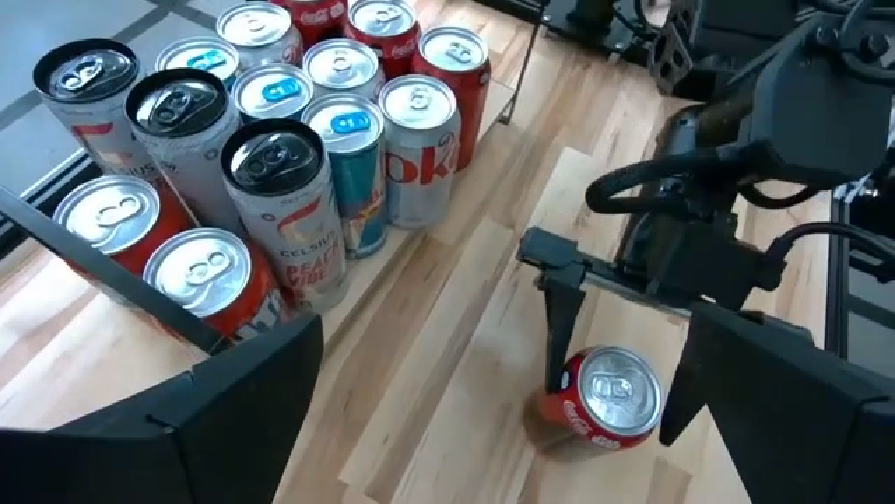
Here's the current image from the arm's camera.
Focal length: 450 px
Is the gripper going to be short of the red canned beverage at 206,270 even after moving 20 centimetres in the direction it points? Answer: nope
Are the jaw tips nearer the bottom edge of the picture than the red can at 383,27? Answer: yep
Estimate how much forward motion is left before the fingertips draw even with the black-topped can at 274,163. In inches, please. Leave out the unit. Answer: 5.8
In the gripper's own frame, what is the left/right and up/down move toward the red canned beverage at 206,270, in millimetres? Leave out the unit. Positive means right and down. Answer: [-141, 34]
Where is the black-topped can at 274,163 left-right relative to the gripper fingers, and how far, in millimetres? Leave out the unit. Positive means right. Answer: -104
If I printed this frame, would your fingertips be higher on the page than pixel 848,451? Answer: yep
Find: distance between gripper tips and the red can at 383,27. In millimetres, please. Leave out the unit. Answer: 321
